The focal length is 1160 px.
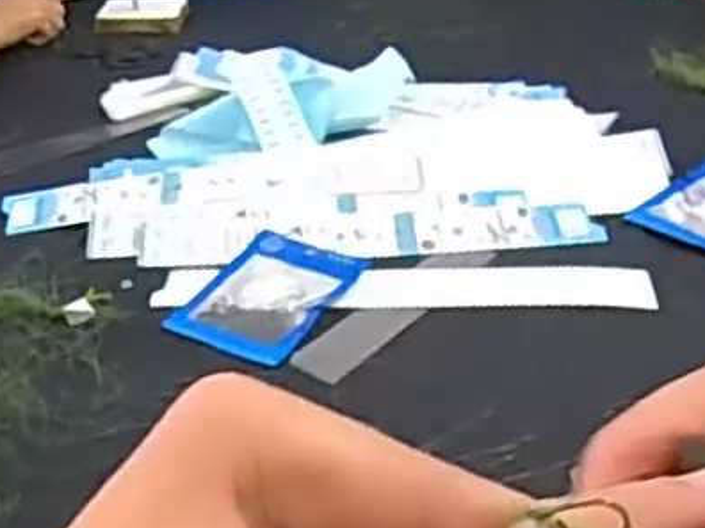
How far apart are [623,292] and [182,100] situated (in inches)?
21.33

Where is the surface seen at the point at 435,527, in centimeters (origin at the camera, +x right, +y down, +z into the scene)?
(1.0, 3.1, 13.9)

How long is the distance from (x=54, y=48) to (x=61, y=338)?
2.288 ft

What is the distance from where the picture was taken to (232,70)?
1222 millimetres

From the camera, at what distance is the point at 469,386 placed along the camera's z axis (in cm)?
80.1

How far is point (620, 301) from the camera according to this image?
0.865 metres

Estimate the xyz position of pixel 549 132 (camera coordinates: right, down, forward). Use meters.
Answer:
(0.176, -0.119, 1.058)

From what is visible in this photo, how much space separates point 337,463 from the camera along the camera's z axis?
136 millimetres

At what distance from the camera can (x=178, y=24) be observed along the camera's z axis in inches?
56.48

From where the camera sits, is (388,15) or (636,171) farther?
(388,15)

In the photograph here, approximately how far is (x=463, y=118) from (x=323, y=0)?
21.84 inches

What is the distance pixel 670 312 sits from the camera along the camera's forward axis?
853 mm

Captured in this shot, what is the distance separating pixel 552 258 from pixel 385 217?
13.8 cm

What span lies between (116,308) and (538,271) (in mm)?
320

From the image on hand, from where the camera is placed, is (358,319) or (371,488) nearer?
(371,488)

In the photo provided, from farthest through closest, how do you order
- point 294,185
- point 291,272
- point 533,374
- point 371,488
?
point 294,185 → point 291,272 → point 533,374 → point 371,488

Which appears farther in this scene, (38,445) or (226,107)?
(226,107)

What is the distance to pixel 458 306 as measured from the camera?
2.801 feet

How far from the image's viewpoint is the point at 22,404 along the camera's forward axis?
2.493 feet

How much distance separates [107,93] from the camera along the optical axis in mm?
1201

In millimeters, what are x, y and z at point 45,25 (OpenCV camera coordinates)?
(-376, -292, 1382)

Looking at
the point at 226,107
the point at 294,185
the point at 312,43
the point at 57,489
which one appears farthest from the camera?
the point at 312,43

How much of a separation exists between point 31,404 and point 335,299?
0.776ft
